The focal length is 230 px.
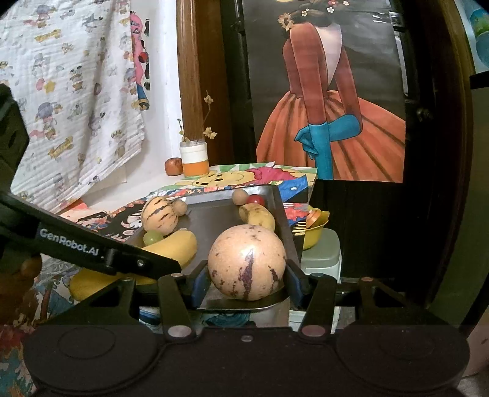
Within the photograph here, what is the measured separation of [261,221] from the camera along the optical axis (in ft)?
0.775

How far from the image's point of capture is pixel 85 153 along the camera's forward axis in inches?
17.25

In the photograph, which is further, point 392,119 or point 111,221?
point 392,119

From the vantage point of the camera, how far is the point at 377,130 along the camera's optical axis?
2.344 ft

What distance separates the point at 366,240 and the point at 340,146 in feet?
1.380

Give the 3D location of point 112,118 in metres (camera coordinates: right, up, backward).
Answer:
(-0.363, 0.247, -0.492)

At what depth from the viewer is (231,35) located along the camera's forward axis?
743 millimetres

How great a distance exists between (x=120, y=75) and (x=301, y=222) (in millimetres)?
617

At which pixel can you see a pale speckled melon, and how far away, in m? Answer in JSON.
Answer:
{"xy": [246, 262], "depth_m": 0.117}

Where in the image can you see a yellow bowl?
(314, 228)

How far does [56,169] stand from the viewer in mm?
358

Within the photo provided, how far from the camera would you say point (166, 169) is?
2.354 feet

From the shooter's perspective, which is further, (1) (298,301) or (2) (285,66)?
(2) (285,66)

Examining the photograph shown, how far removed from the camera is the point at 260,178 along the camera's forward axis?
1.844 feet

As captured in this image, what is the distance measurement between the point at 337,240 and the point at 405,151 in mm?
450

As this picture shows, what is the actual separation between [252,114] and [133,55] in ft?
1.699

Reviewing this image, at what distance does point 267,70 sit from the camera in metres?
0.768

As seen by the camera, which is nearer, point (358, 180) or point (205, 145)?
point (205, 145)

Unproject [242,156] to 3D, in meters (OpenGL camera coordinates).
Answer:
(-0.023, 0.231, -0.945)
